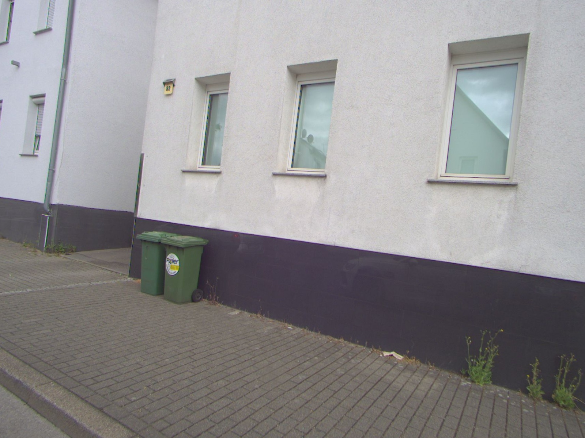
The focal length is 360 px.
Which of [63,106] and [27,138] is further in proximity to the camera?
[27,138]

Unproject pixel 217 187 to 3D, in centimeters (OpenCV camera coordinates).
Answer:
(-115, -47, 563)

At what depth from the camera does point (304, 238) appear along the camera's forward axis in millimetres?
4759

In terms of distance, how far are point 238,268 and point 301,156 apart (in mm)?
1815

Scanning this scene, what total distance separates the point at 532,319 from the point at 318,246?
2.39 metres

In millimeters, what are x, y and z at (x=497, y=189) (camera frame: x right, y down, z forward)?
(2114, -292, 3666)

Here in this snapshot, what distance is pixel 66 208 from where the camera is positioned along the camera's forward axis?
8.35 m

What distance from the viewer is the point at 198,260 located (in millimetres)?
5338

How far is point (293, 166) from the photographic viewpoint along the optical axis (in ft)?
17.2

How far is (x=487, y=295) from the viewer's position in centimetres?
360

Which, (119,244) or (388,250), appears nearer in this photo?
(388,250)

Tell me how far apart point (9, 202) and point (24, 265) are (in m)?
3.56

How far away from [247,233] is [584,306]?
155 inches

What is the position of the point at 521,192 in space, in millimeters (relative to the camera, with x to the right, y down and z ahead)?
(2287, -258, 3544)

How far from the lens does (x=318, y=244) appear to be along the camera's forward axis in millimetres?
4641

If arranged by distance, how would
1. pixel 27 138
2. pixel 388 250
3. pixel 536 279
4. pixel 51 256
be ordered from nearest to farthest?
pixel 536 279, pixel 388 250, pixel 51 256, pixel 27 138

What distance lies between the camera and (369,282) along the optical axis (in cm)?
421

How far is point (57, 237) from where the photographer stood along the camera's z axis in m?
8.21

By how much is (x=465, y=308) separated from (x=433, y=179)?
137 centimetres

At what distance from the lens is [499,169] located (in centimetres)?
393

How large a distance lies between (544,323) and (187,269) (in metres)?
4.29

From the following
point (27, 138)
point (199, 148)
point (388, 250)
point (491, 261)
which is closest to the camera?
point (491, 261)

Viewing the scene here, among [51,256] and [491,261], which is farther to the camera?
[51,256]
